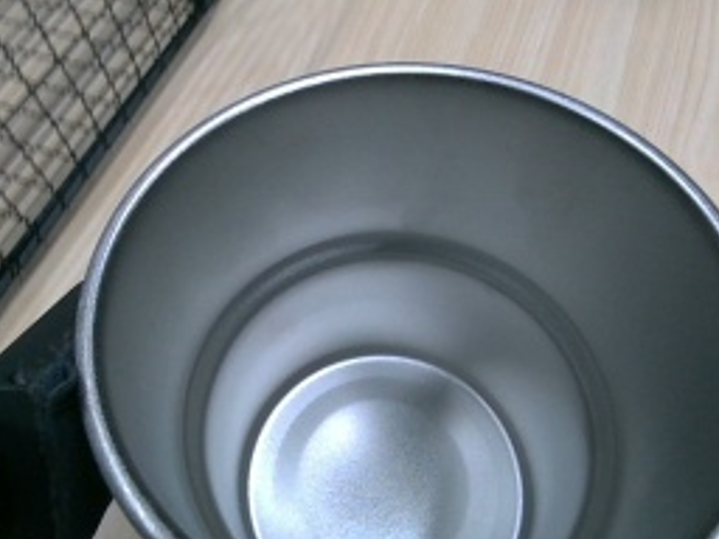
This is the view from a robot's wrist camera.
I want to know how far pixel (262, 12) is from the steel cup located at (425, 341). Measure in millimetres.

189

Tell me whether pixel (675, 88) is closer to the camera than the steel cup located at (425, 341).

No.

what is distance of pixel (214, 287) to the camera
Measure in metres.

0.089

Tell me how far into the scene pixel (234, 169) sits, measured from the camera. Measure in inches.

3.2

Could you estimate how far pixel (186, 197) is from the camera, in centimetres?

7.7

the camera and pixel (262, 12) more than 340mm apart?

No.

